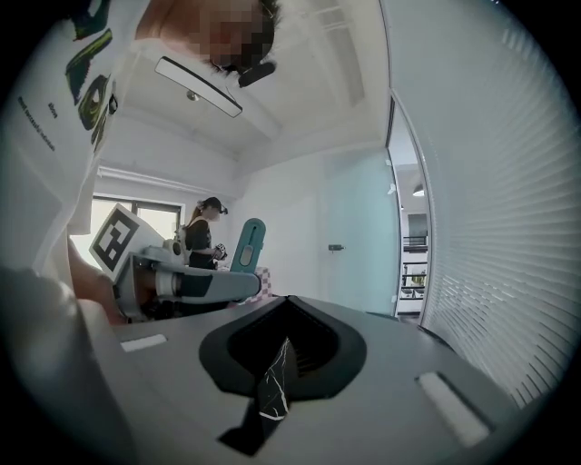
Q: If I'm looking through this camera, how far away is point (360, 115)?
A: It's about 169 cm away.
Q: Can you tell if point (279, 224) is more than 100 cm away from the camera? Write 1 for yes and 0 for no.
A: 1
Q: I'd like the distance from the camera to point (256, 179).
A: 263 cm.
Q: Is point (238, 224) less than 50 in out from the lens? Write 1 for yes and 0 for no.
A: 0
